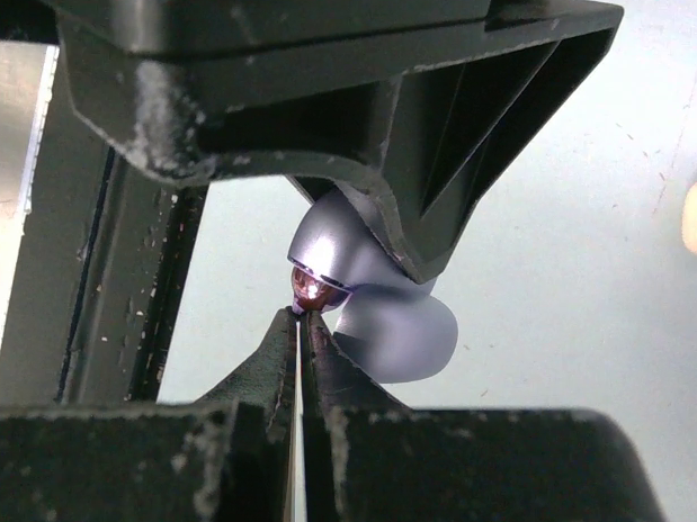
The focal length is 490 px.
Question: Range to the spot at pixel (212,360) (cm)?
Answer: 37.7 cm

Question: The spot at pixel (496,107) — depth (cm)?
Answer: 10.0 cm

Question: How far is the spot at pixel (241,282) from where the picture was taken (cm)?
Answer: 36.9 cm

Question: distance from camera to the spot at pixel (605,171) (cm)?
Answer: 35.0 cm

